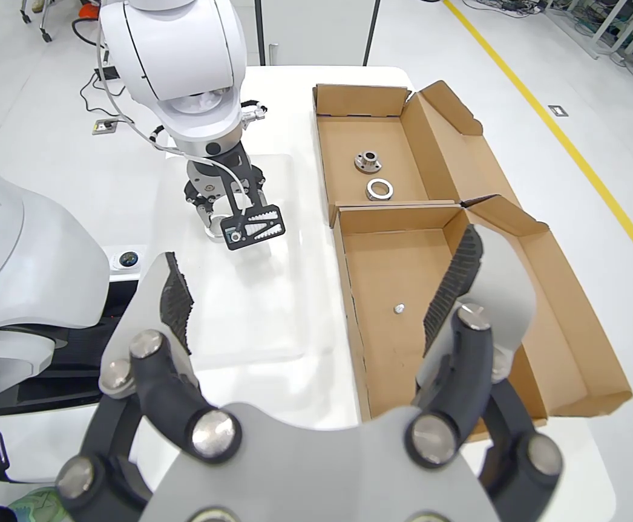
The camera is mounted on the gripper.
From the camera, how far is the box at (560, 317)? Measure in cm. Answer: 50.3 cm
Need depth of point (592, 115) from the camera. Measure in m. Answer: 1.920 m
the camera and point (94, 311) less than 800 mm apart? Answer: yes
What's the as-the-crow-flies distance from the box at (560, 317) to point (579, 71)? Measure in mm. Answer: 3088 mm
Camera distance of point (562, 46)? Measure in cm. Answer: 240.9 cm
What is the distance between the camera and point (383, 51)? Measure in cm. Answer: 213.8 cm
